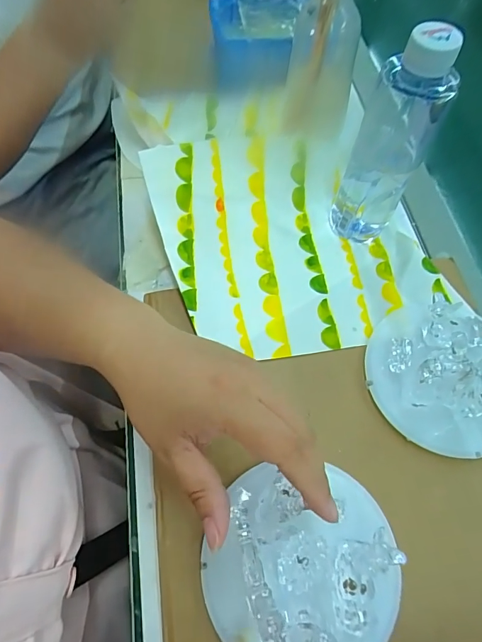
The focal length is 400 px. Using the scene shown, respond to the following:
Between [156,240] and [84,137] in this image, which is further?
[84,137]

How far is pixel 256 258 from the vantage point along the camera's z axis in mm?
376

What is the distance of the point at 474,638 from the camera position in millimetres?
258

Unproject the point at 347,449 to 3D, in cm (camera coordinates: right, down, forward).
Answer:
(8.2, 9.9, 30.7)

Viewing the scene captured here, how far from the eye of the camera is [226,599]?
252 mm

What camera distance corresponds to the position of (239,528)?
0.27 meters

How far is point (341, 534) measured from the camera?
269 mm

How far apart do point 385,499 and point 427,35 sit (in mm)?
319

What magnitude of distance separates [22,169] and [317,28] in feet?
1.37

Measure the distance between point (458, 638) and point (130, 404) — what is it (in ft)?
0.86

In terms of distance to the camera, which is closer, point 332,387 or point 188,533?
point 188,533

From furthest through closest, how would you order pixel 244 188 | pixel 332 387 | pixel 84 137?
pixel 84 137, pixel 244 188, pixel 332 387

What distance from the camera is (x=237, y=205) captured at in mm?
380

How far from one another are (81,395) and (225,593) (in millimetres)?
232

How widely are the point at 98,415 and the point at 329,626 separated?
10.76 inches

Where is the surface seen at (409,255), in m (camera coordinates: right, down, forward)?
(0.164, -0.064, 0.387)

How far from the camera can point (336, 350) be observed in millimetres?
341

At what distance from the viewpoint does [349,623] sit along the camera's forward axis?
9.59 inches

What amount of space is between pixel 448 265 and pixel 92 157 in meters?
0.50

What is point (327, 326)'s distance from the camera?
1.148 feet

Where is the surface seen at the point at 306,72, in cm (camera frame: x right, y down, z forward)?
(6.6, -25.1, 40.0)

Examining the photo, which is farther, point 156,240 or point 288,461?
point 156,240

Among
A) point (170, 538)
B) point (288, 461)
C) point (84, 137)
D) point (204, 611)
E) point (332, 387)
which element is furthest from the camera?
point (84, 137)
